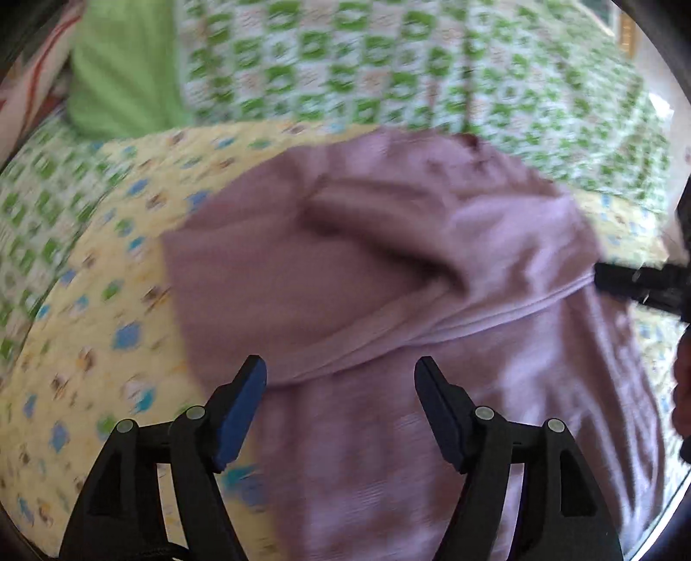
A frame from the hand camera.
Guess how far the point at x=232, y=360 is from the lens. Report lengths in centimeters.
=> 16.3
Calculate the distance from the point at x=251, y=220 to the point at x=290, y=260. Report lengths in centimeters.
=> 6.1
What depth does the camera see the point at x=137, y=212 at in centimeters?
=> 23.2
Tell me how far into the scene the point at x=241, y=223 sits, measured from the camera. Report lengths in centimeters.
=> 23.3
